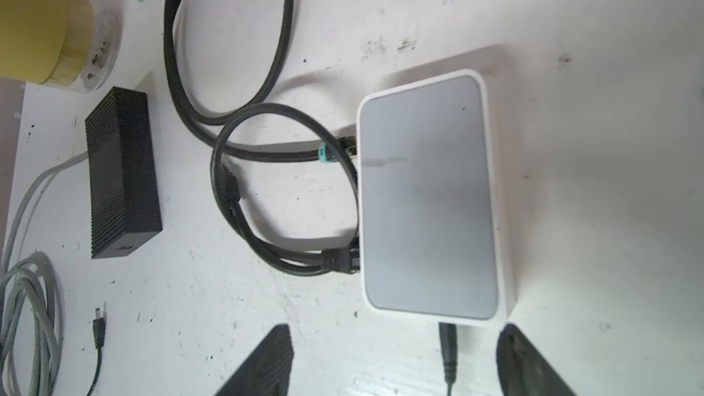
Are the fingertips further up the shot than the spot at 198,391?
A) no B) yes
B) yes
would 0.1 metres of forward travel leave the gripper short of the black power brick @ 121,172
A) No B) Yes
B) Yes
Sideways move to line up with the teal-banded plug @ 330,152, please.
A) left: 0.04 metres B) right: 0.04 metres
A) left: 0.04 metres
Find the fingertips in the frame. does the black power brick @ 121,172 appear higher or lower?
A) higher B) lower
A) higher
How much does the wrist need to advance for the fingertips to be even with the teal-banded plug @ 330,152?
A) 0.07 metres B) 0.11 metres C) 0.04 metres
B) 0.11 metres
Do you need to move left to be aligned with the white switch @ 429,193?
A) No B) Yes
A) No
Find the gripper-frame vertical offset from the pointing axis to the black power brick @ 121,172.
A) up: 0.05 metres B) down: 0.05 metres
B) down: 0.05 metres
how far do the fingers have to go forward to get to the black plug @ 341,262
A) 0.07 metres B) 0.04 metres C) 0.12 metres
A) 0.07 metres
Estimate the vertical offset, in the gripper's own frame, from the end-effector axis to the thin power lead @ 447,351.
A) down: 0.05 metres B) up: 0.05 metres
A) down: 0.05 metres
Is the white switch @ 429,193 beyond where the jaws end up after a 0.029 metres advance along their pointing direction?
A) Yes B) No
A) Yes
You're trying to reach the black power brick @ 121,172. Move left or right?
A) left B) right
A) left
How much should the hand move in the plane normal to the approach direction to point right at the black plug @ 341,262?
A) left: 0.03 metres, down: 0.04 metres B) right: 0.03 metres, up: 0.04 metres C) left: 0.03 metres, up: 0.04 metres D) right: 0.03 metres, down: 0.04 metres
A) left: 0.03 metres, down: 0.04 metres
